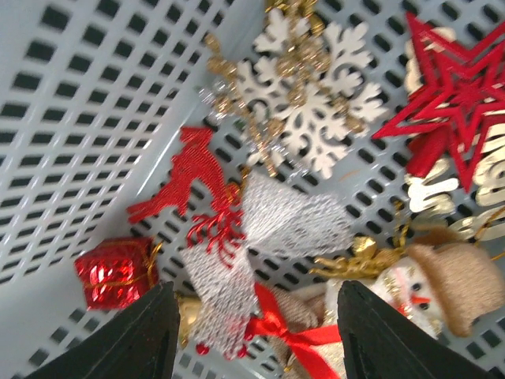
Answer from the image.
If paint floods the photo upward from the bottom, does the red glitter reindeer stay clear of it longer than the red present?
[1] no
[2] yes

2

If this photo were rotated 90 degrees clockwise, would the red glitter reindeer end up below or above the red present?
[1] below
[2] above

1

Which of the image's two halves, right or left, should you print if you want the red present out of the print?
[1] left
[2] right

2

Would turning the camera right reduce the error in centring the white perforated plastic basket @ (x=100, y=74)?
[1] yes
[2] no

2

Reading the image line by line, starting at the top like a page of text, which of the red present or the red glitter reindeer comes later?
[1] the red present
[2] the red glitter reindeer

1

